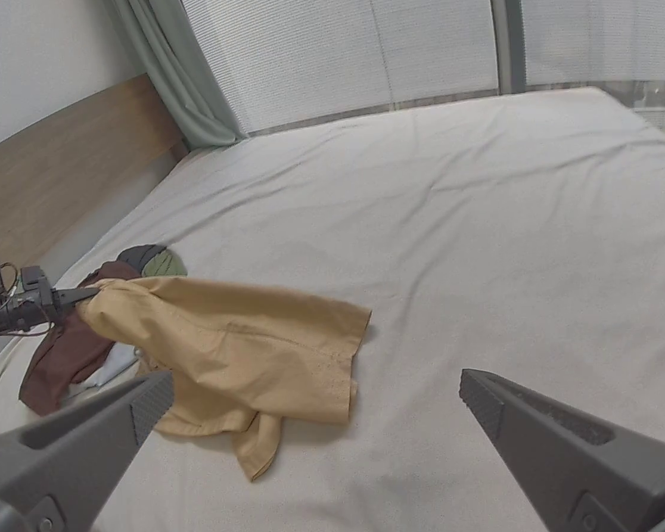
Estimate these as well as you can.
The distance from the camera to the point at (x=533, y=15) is 83.4 cm.
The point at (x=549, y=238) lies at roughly 49.1 cm from the camera.
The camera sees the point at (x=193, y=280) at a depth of 47.4 cm.
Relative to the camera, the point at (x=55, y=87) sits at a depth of 78.8 cm.
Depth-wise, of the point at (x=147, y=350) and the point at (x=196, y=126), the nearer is the point at (x=147, y=350).
